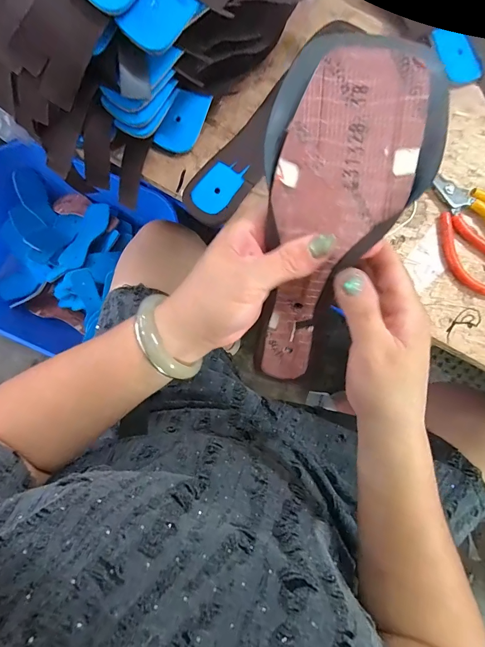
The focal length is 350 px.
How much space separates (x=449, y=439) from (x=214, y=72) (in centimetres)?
56.7

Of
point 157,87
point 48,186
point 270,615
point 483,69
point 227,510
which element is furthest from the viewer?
point 48,186

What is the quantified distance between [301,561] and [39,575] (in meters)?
0.159

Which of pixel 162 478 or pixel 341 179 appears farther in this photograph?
pixel 162 478

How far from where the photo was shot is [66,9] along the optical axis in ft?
0.882

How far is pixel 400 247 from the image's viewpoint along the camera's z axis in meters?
0.369

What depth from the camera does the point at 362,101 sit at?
0.200 meters

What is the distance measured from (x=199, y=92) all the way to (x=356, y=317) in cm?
31.6

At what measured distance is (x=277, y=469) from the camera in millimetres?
337

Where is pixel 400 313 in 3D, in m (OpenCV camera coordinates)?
(0.104, -0.007, 0.228)

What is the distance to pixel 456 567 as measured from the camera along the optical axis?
276mm

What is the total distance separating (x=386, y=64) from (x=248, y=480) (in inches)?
12.46

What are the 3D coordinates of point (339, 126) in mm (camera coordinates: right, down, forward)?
(57, -115, 204)

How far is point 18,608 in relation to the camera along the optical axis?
0.156 meters

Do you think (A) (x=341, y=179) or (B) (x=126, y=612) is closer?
(B) (x=126, y=612)

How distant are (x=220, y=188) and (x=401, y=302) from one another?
231 millimetres

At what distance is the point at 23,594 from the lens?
0.526 feet

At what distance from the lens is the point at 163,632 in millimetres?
176

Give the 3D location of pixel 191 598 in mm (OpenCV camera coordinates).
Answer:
(-29, 155, 195)

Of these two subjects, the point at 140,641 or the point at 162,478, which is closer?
the point at 140,641

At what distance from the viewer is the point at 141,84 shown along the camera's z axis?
32.0 cm

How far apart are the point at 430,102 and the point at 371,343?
0.144 metres

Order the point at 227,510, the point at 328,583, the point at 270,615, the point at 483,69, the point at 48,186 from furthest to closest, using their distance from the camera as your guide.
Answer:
1. the point at 48,186
2. the point at 483,69
3. the point at 227,510
4. the point at 328,583
5. the point at 270,615
